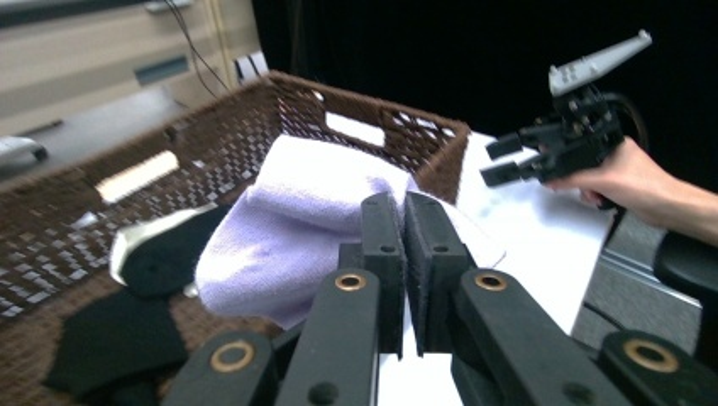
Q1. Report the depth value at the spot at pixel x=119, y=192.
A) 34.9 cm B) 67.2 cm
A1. A

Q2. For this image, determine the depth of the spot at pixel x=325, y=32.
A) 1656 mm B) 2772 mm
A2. A

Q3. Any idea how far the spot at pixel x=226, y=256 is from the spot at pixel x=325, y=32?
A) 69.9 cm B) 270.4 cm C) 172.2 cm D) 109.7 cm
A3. C

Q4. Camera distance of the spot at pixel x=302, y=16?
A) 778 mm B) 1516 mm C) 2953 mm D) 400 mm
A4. B

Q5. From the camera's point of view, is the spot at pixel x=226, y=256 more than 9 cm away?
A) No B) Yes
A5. B

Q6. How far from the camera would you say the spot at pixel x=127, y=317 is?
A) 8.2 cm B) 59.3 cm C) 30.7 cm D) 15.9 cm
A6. C

